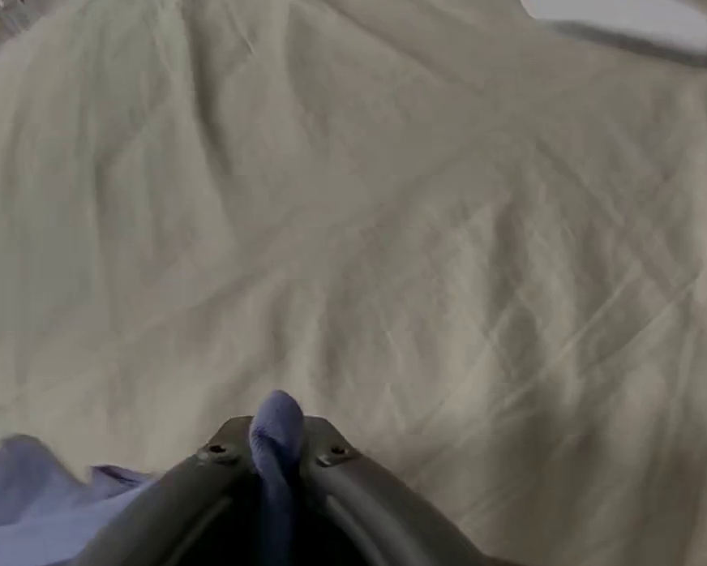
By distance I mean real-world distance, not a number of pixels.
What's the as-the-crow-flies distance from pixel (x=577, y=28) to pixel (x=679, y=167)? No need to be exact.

11 centimeters

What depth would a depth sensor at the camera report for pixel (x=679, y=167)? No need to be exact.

17 centimeters

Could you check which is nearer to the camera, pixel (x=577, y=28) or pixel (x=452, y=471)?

pixel (x=452, y=471)

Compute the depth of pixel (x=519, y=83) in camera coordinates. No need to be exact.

21 centimeters

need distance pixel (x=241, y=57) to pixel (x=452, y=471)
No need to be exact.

29 centimeters

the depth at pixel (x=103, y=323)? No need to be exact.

22 centimeters

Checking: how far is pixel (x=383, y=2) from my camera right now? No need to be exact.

28 centimeters

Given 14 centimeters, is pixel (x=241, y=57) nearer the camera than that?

nope

